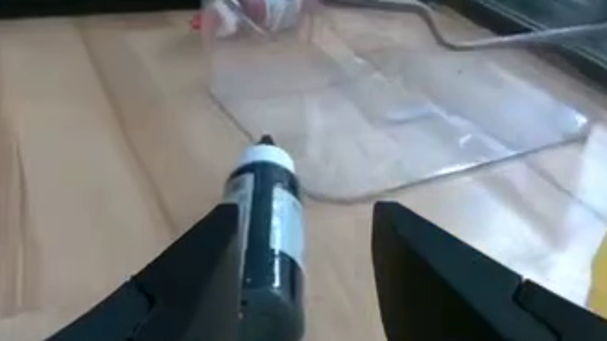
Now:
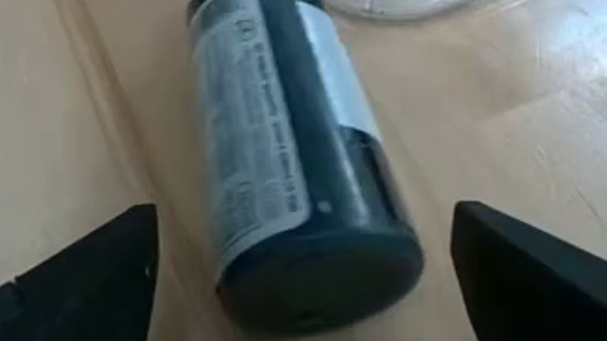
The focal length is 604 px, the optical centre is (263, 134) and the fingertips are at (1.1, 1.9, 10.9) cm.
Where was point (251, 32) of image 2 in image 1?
[244, 200]
